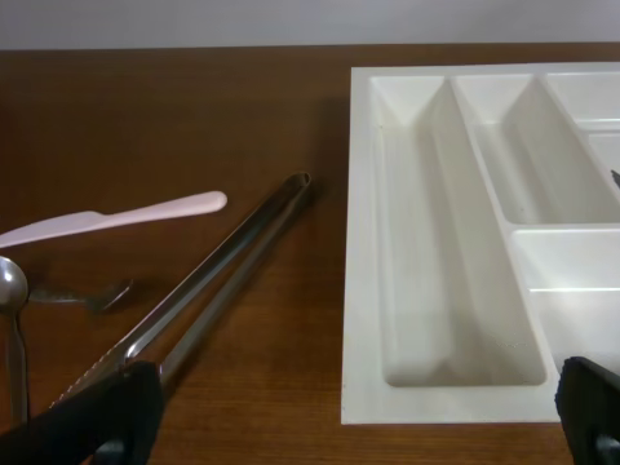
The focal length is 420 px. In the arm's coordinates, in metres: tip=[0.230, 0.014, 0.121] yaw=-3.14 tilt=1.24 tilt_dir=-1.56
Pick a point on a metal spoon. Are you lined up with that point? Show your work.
Metal spoon: pixel (1, 278)
Spot straight below the gripper: below the picture
Offset right in the picture ≈ -0.234 m
Offset up in the picture ≈ 0.122 m
Picture right, in the arm's axes = (cos(yaw), sin(yaw)) = (cos(-3.14), sin(-3.14)) = (-1.000, -0.002)
Picture up, in the arm's axes = (-sin(yaw), cos(yaw)) = (0.002, -1.000)
Move = offset right · picture right + offset up · picture up = -0.234 · (-1.000, -0.002) + 0.122 · (0.002, -1.000) = (0.234, -0.122) m
New position = tip + move = (0.230, 0.014) + (0.234, -0.122) = (0.464, -0.108) m
Length of the move = √(0.234² + (-0.122)²) = 0.264 m
Lined up (within 0.02 m)? 0.264 ≥ 0.02, so no
